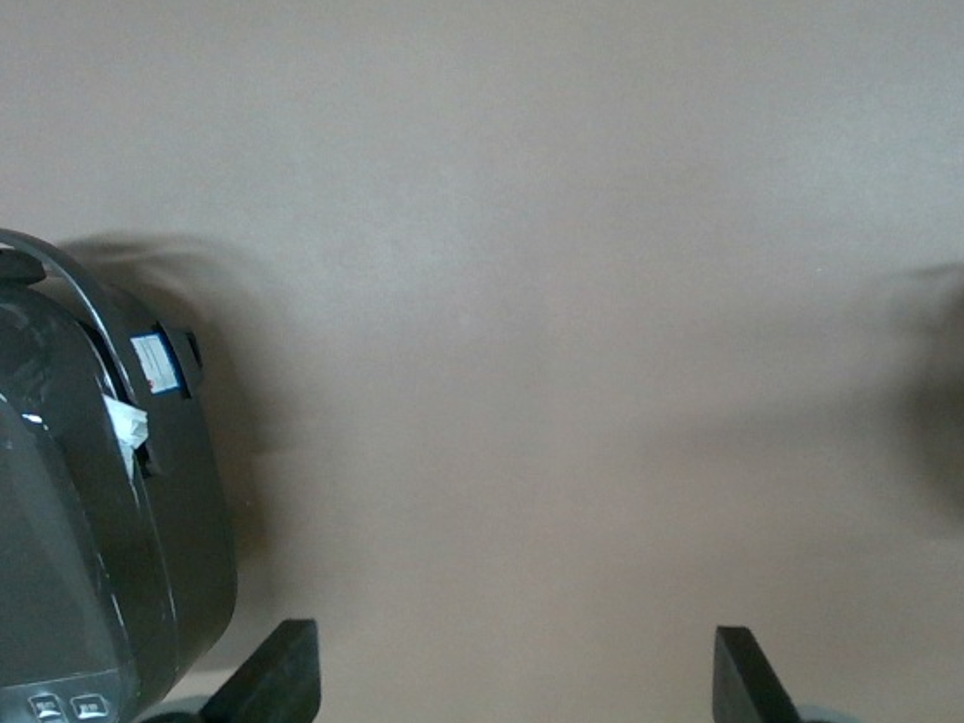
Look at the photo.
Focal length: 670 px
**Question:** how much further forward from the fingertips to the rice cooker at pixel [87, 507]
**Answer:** 0.272 m.

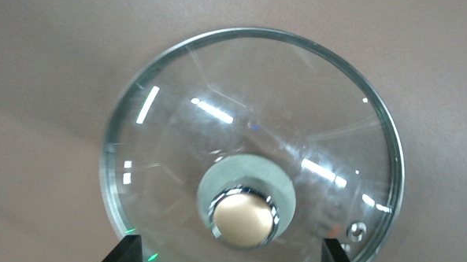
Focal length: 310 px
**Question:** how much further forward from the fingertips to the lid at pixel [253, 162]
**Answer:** 0.038 m.

